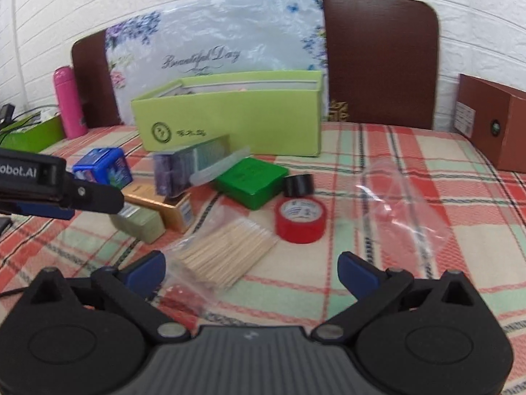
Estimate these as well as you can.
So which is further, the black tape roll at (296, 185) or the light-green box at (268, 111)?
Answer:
Of the two, the black tape roll at (296, 185) and the light-green box at (268, 111), the farther is the light-green box.
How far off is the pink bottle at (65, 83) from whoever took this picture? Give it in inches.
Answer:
The z-distance from the camera to the pink bottle at (65, 83) is 21.1 inches.
